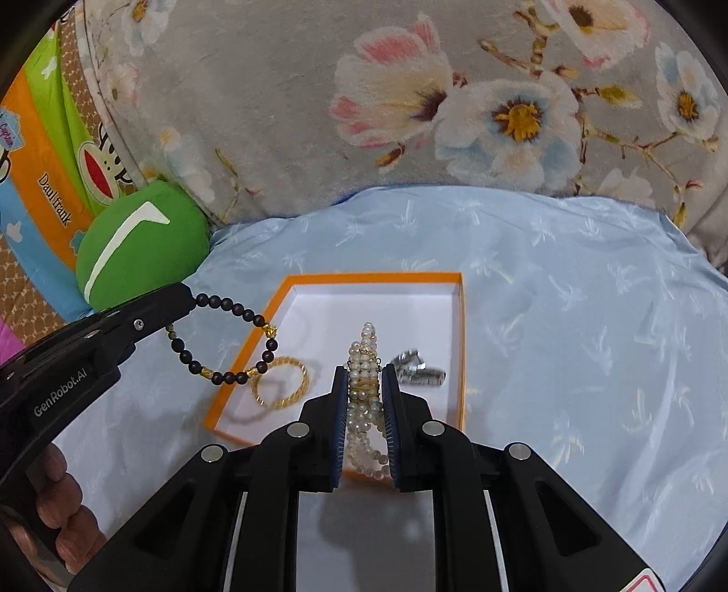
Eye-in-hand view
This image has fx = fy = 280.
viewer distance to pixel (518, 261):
11.5 in.
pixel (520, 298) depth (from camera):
10.6 in.
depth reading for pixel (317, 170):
16.7 in.
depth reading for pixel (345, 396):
4.1 in.
